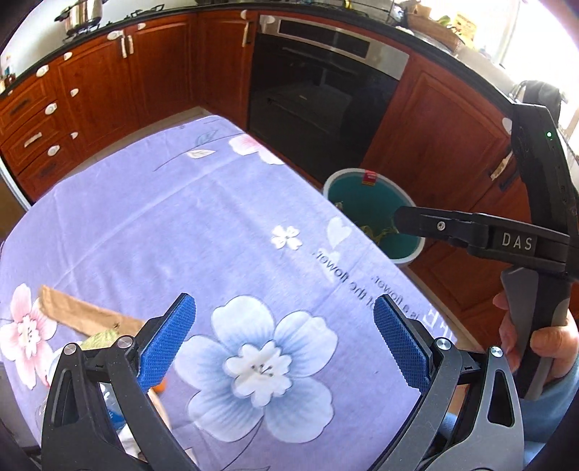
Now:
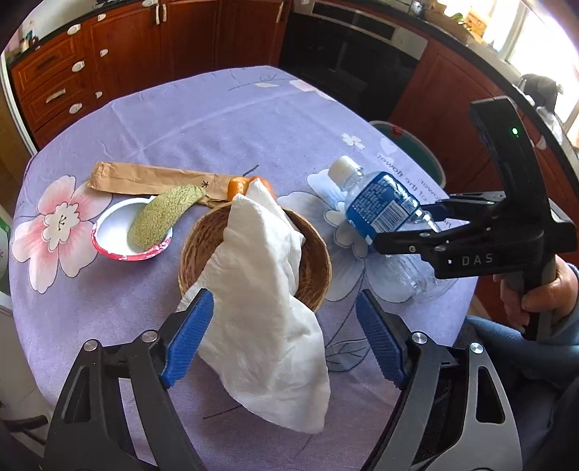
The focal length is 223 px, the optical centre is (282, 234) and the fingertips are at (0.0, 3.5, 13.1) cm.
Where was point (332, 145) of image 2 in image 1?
[254, 253]
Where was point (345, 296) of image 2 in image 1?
[239, 439]
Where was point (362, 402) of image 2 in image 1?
out of view
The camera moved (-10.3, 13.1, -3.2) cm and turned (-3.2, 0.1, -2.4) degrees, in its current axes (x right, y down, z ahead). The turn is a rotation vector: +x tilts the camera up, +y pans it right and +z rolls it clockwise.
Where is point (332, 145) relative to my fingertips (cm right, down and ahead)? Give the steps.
Same point in image 1: (254, 253)
Lens distortion: too large to triangulate
Estimated depth ≈ 28.9 cm
Right of the camera ≈ 7.0 cm
Down from the camera ≈ -12.6 cm
From the fingertips = (right, down, depth) - fingertips = (7.0, -12.6, 28.9) - (0.0, 3.5, 13.1) = (7.0, -16.1, 15.8) cm
Between the fingers? no
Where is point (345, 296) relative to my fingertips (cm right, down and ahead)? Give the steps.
Same point in image 1: (239, 439)
Lens distortion: too large to triangulate
Estimated depth ≈ 18.3 cm
Right of the camera ≈ 5.5 cm
Down from the camera ≈ 5.4 cm
From the fingertips = (right, down, depth) - fingertips = (5.5, 5.4, 18.3) - (0.0, 3.5, 13.1) = (5.5, 1.9, 5.2) cm
Between the fingers? no
